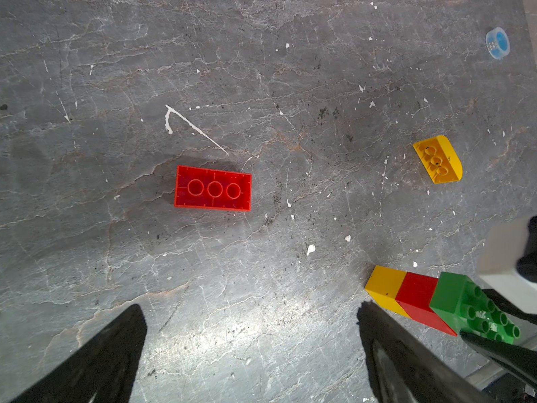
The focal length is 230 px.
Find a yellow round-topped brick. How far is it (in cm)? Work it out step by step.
Location: (437, 160)
Endpoints: (428, 138), (452, 181)
Apparent span = √((452 − 428)² + (181 − 138)²) = 49 px
Real span ≈ 6.5 cm
Depth = focal length × real span ÷ apparent span = 230 × 6.5 ÷ 49 = 30.5 cm
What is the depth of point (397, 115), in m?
0.311
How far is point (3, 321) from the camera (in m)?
0.152
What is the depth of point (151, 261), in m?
0.186
